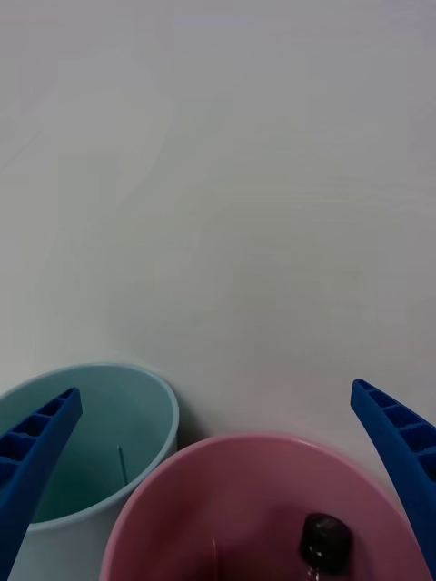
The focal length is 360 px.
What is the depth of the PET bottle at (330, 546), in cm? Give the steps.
True span ≈ 3.5 cm
Edges: (299, 546), (352, 546)
Apparent span = 352 - 299 = 53 px
Distance = focal length × true span / apparent span = 360 × 3.5 / 53 = 23.8 cm
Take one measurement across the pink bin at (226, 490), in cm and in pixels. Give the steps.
True span ≈ 15.8 cm
Edges: (124, 507), (393, 507)
Apparent span = 393 - 124 = 269 px
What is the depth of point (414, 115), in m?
0.162
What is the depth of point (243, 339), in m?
0.265
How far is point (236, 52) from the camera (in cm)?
19.4
